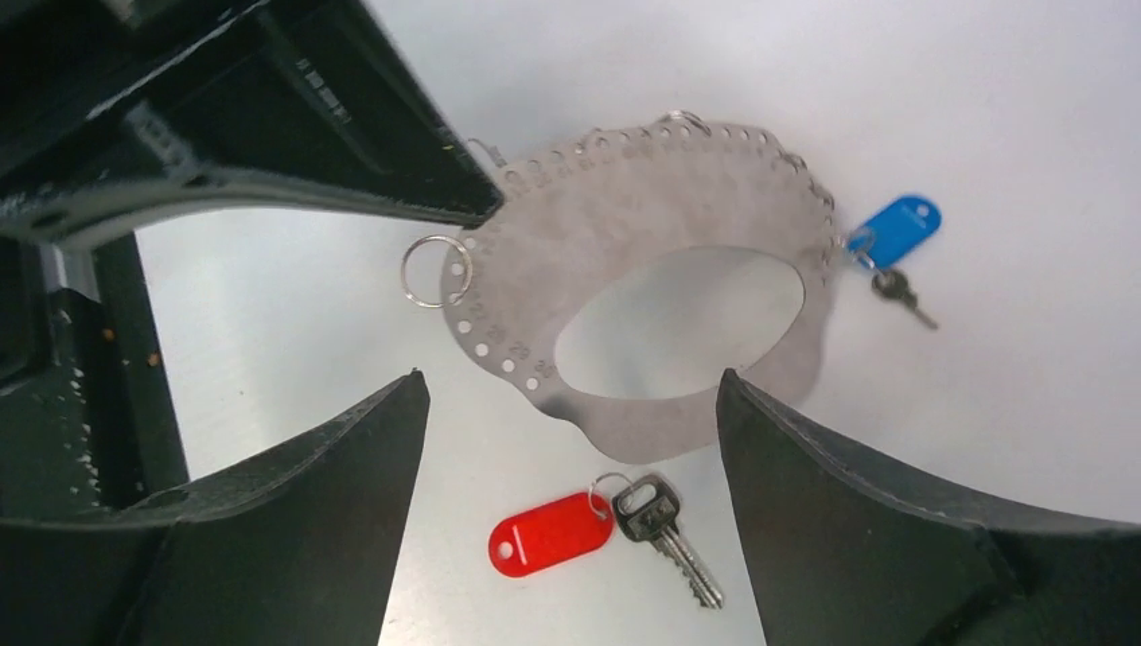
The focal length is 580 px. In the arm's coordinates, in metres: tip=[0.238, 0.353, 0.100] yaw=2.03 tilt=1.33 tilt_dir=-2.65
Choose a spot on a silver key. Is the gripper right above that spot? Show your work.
Silver key: pixel (647, 521)
Going straight down, the gripper lands at: (594, 462)
Error right in the picture ~ 0.020 m
Error up in the picture ~ -0.023 m
Picture right, in the arm's axes = (cos(yaw), sin(yaw)) = (cos(2.03), sin(2.03)) = (-0.443, 0.896)
Picture up, in the arm's axes = (-sin(yaw), cos(yaw)) = (-0.896, -0.443)
Move = error right * picture right + error up * picture up = 0.020 * (-0.443, 0.896) + (-0.023) * (-0.896, -0.443) = (0.012, 0.028) m
New position = tip + move = (0.238, 0.353) + (0.012, 0.028) = (0.250, 0.381) m
Length of the move = sqrt(0.012**2 + 0.028**2) = 0.030 m
Lined up (within 0.02 m)? 0.030 >= 0.02, so no
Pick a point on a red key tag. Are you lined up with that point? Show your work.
Red key tag: pixel (556, 532)
Going straight down, the gripper lands at: (594, 462)
Error right in the picture ~ -0.014 m
Error up in the picture ~ -0.026 m
Picture right, in the arm's axes = (cos(yaw), sin(yaw)) = (cos(2.03), sin(2.03)) = (-0.443, 0.896)
Picture up, in the arm's axes = (-sin(yaw), cos(yaw)) = (-0.896, -0.443)
Move = error right * picture right + error up * picture up = -0.014 * (-0.443, 0.896) + (-0.026) * (-0.896, -0.443) = (0.029, -0.001) m
New position = tip + move = (0.238, 0.353) + (0.029, -0.001) = (0.267, 0.352) m
Length of the move = sqrt(0.029**2 + (-0.001)**2) = 0.029 m
Lined up (within 0.02 m)? 0.029 >= 0.02, so no
